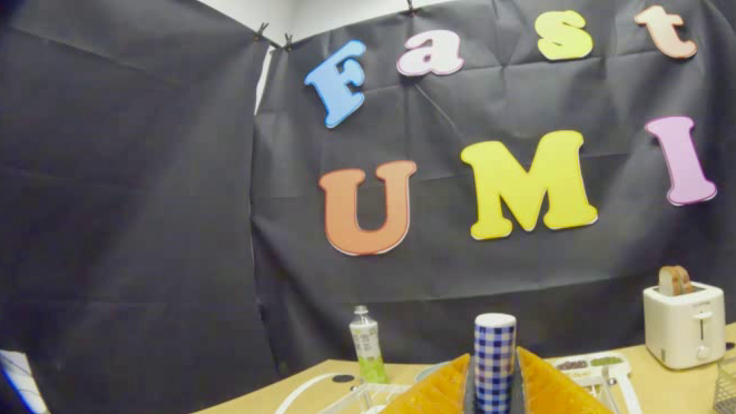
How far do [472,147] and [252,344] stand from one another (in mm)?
1015

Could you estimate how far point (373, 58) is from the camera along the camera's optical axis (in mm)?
1247

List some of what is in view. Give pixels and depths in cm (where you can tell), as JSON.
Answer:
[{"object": "green bottle", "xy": [369, 343], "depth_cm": 73.7}, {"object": "white dish rack", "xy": [329, 411], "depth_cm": 46.8}, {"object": "white toaster", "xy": [686, 321], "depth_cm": 40.8}, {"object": "spoon", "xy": [493, 383]}]

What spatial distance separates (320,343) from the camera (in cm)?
110.3

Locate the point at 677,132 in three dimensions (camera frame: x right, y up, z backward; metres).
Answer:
(0.867, 0.267, -0.730)

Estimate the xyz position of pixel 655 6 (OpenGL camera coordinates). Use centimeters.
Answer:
(96.4, 91.7, -80.7)

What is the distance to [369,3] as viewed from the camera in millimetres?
1485

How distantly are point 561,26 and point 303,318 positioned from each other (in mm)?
1440

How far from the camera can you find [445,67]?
110.0 cm

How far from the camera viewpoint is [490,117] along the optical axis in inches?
39.45

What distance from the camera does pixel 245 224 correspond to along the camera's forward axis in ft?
3.990

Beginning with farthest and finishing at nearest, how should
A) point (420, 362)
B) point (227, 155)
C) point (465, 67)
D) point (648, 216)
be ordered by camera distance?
point (227, 155) > point (465, 67) > point (420, 362) > point (648, 216)

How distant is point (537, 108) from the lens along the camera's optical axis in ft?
3.095

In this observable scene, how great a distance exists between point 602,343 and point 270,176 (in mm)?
1213

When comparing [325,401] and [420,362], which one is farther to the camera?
[420,362]

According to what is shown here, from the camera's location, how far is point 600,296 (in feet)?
2.508

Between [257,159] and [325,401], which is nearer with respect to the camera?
[325,401]

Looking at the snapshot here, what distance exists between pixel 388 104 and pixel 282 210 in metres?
0.541
